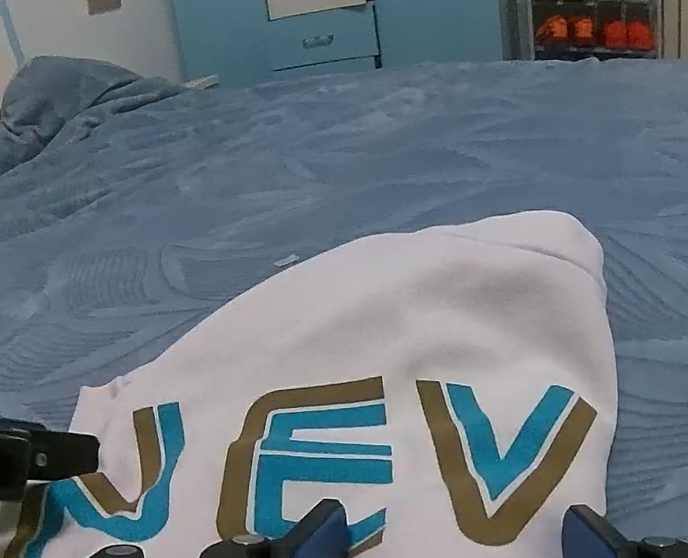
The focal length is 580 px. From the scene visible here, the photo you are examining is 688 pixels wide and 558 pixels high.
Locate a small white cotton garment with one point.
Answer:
(391, 341)

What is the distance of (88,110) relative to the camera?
1006 mm

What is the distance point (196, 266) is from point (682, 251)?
0.329m

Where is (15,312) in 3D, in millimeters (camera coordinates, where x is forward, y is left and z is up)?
(445, 284, -15)

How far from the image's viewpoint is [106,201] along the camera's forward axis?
65.3cm

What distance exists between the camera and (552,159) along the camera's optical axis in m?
0.474

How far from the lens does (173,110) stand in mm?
1000

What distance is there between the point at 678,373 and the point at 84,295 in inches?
16.18

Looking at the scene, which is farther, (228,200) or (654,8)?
(654,8)

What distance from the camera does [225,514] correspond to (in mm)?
147

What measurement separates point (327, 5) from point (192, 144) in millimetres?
1236

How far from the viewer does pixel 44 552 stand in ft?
0.492

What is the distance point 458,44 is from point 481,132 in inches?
52.66

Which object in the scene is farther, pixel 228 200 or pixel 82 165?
pixel 82 165

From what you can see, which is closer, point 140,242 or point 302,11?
point 140,242

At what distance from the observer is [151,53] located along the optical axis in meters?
1.912

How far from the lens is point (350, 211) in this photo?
1.486ft

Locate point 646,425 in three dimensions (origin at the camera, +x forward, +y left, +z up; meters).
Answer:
(0.187, -0.109, -0.051)
